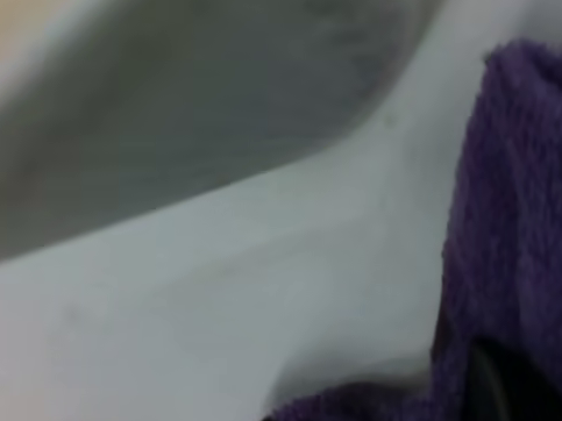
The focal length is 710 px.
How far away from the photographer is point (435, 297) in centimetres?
13.6

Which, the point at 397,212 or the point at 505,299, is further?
the point at 397,212

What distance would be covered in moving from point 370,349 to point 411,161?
3.8cm

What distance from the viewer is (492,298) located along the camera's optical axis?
0.12m

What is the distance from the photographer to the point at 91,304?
16.1 cm

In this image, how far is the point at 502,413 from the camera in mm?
100

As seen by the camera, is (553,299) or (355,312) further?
(355,312)

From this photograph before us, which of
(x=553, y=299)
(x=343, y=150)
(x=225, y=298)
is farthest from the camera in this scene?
(x=225, y=298)

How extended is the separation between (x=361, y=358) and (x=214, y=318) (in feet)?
0.11

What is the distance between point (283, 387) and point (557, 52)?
8.3cm

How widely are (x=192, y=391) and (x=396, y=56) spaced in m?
0.08

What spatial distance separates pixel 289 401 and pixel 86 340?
0.164 ft

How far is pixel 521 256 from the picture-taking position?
0.11 m

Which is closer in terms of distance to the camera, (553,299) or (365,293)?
(553,299)

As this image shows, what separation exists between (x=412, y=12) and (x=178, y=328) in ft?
0.27

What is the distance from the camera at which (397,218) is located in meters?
0.14

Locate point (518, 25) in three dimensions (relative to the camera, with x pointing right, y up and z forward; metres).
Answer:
(0.042, 0.033, 0.128)

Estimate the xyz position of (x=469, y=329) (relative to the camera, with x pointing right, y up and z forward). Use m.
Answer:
(0.031, -0.020, 0.120)

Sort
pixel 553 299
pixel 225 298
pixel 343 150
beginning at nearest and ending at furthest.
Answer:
pixel 553 299 < pixel 343 150 < pixel 225 298

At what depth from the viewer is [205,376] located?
6.05 inches

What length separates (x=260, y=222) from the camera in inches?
5.69

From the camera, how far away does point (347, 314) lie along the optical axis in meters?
0.14

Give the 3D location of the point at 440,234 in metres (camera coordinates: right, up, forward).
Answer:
(0.030, -0.004, 0.135)
